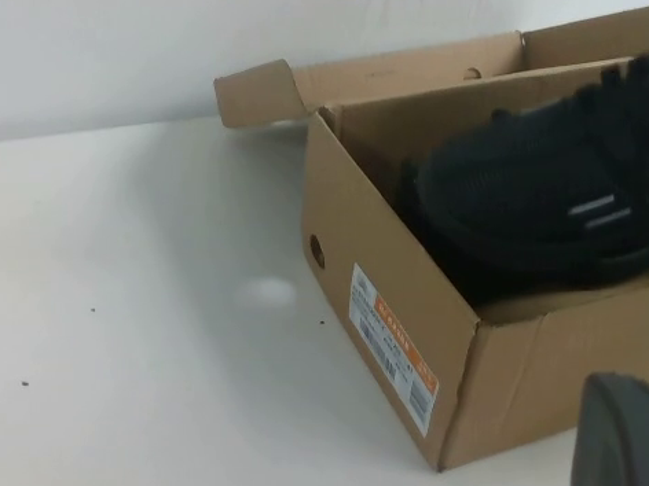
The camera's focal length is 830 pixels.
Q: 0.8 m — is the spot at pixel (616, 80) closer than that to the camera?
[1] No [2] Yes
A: [2] Yes
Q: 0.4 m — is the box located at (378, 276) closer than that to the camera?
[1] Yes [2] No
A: [2] No
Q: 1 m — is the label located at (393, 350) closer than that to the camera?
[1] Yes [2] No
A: [1] Yes
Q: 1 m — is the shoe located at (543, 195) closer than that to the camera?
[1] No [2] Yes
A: [2] Yes
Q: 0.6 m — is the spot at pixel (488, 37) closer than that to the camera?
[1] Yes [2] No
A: [2] No
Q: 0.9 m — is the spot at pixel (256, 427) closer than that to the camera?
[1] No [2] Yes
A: [2] Yes
